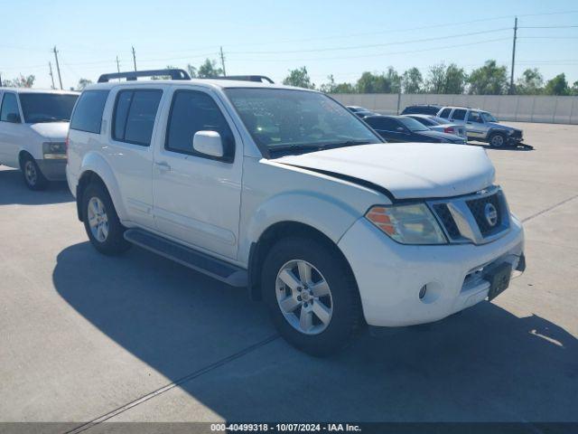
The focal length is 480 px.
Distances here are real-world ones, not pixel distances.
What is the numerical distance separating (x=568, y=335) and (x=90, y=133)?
507 cm

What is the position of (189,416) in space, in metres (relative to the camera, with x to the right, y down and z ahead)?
(-0.57, 1.15, 2.74)

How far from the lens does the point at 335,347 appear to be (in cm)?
315

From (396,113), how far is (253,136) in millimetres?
53083

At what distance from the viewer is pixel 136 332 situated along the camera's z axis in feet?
12.2

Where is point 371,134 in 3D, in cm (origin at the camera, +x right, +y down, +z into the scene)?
(78, -78, 451)

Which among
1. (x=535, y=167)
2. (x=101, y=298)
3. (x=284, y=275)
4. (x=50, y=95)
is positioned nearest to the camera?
(x=284, y=275)

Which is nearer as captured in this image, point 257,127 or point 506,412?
point 506,412

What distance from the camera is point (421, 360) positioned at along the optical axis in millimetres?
3309

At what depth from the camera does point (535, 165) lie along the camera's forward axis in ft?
45.9

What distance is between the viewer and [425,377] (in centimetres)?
310

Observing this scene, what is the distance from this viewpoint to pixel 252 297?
3.62m

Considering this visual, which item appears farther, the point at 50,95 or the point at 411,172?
the point at 50,95

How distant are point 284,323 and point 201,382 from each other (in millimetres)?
727

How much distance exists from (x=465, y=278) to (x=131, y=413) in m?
2.16

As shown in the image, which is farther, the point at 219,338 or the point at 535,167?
the point at 535,167

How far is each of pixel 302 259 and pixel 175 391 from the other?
1.15 meters

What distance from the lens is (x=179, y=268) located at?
5129mm

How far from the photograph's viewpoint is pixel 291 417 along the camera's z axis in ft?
8.95

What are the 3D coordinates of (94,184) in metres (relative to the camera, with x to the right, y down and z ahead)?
(-2.18, -0.36, 5.34)

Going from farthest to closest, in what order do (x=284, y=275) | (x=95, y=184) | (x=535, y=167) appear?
(x=535, y=167) → (x=95, y=184) → (x=284, y=275)

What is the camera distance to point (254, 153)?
3557mm

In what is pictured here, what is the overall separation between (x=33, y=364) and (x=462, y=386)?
285cm
